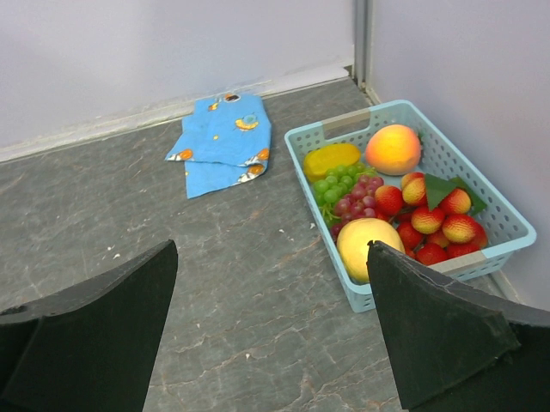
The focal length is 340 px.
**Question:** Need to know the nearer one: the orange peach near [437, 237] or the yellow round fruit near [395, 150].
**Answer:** The orange peach.

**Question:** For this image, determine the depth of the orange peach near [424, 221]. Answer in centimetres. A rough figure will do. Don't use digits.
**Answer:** Forty centimetres.

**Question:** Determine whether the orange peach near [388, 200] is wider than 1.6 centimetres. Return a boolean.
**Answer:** True

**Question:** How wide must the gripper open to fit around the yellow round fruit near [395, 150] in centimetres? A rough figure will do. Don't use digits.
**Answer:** Eight centimetres.

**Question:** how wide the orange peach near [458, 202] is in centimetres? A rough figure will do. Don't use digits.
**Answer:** Three centimetres.

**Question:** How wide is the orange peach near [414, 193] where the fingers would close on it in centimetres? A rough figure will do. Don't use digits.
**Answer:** Three centimetres.

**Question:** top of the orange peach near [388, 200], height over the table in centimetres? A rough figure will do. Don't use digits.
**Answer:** Seven centimetres.

